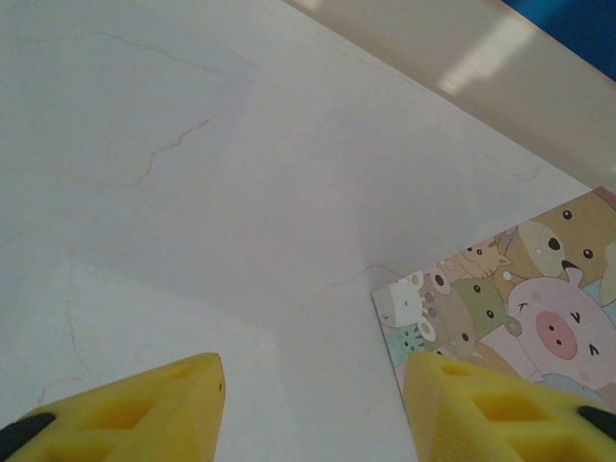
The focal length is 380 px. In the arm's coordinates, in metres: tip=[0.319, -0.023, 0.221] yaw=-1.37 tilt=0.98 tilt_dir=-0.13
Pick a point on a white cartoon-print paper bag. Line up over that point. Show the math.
White cartoon-print paper bag: at (520, 289)
Where the gripper would land: (187, 399)
Error right in the image ≈ 0.161 m
Error up in the image ≈ 0.055 m
Image right, in the arm's axes = (cos(yaw), sin(yaw)) = (cos(-1.37), sin(-1.37)) = (0.199, -0.980)
Image up, in the arm's axes = (-sin(yaw), cos(yaw)) = (0.980, 0.199)
Move = error right × image right + error up × image up = 0.161 × (0.199, -0.980) + 0.055 × (0.980, 0.199) = (0.086, -0.147) m
New position = tip + move = (0.319, -0.023) + (0.086, -0.147) = (0.405, -0.170) m
Distance to move = √(0.086² + (-0.147)²) = 0.170 m
Lined up before the move (within 0.02 m)? 0.170 ≥ 0.02, so no
